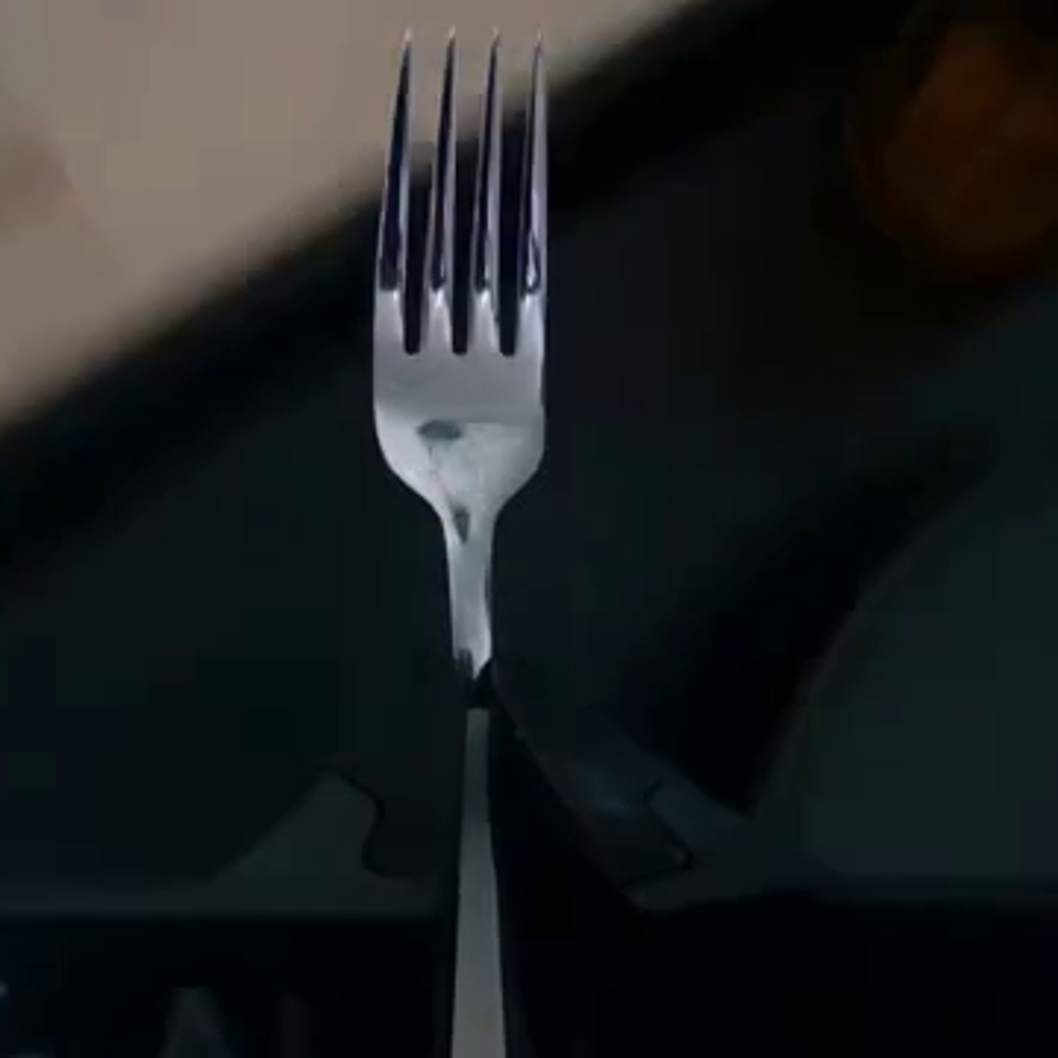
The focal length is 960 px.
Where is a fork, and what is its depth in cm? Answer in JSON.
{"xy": [454, 392], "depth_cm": 12.6}
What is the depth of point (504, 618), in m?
0.188
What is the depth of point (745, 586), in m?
0.198
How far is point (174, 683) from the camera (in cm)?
17.5
